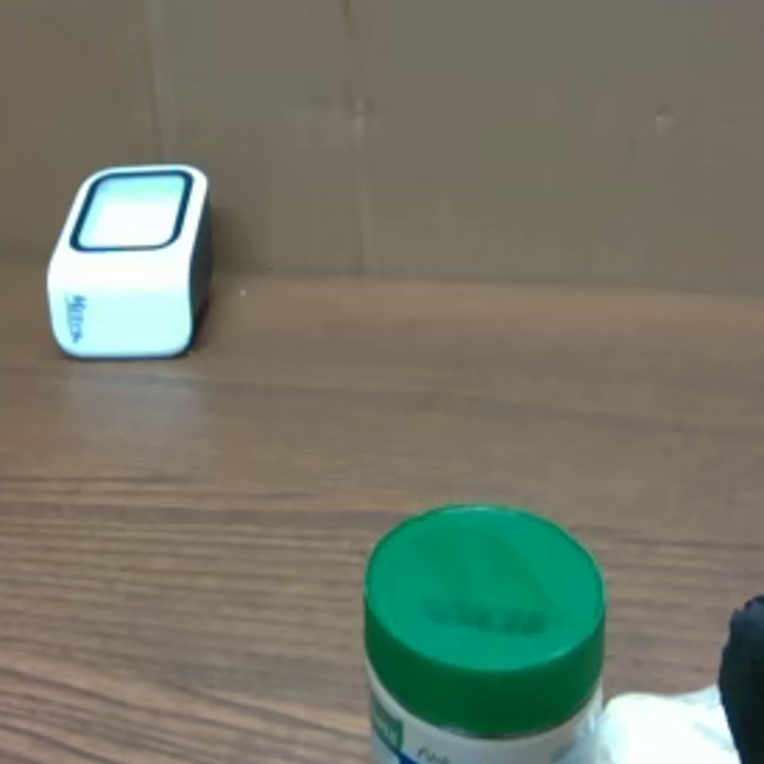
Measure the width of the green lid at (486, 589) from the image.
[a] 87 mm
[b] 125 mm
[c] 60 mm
[c]
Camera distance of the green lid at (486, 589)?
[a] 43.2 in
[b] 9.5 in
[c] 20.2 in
[b]
